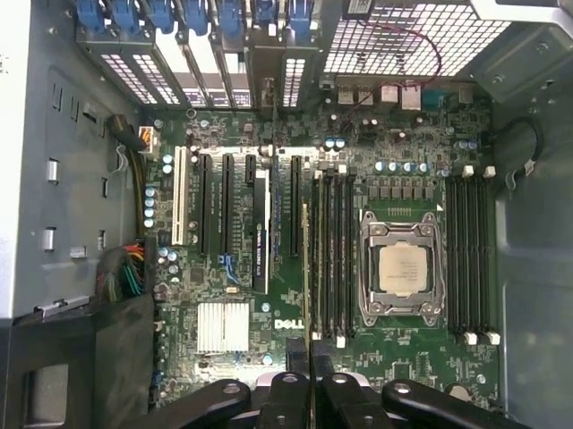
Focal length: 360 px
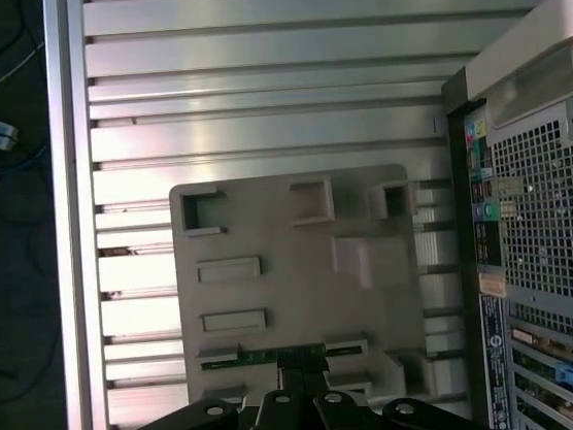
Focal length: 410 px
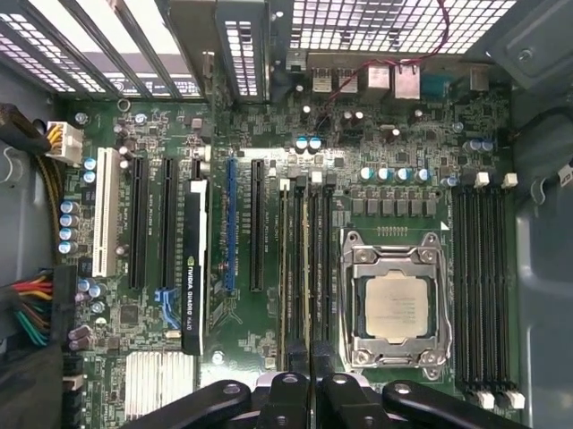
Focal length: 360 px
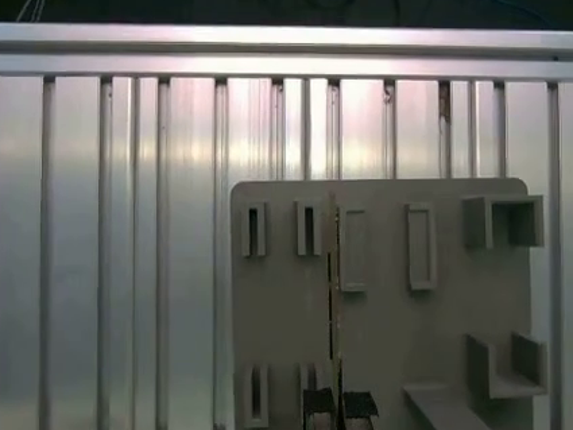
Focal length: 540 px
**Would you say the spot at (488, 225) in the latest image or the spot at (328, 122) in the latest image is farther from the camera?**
Comparing the spot at (488, 225) in the latest image with the spot at (328, 122) in the latest image, the object at greater depth is the spot at (328, 122) in the latest image.

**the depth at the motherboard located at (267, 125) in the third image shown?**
Relative to the camera, the motherboard located at (267, 125) in the third image shown sits at a depth of 25.4 centimeters.

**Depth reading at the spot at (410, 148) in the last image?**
Along the camera's viewing axis, the spot at (410, 148) in the last image is 37.5 centimeters out.

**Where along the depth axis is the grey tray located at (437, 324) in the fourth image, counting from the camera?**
The grey tray located at (437, 324) in the fourth image lies at roughly 36.4 centimeters from the camera.

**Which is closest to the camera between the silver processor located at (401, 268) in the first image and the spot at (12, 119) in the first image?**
Of the silver processor located at (401, 268) in the first image and the spot at (12, 119) in the first image, the camera is closer to the spot at (12, 119) in the first image.

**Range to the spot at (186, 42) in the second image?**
The spot at (186, 42) in the second image lies at roughly 37.6 centimeters from the camera.

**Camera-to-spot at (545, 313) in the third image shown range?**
The estimated depth of the spot at (545, 313) in the third image shown from the camera is 23.0 centimeters.

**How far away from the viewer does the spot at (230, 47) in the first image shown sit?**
The picture puts the spot at (230, 47) in the first image shown at a depth of 22.5 centimeters.

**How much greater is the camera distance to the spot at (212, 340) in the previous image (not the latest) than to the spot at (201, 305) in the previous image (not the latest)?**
Relative to the spot at (201, 305) in the previous image (not the latest), the spot at (212, 340) in the previous image (not the latest) is further back by 6.6 centimeters.

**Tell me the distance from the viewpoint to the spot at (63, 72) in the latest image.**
The scene depth at the spot at (63, 72) in the latest image is 37.3 centimeters.

